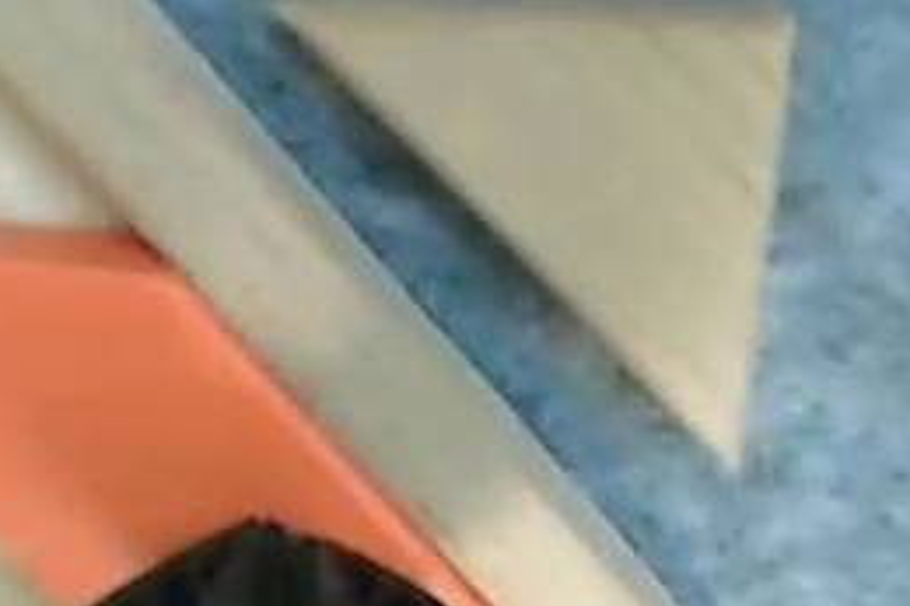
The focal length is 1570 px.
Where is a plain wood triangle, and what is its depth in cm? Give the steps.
Position in the image: (582, 152)
Edge pixels: (499, 237), (738, 1)
Apparent span = √((738 - 499)² + (237 - 1)²) = 336 px
Actual span ≈ 2.2 cm
Depth = focal length · actual span / apparent span = 1570 · 2.2 / 336 = 10.3 cm
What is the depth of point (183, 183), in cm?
10.9
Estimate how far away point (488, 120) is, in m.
0.105
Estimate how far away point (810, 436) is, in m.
0.125
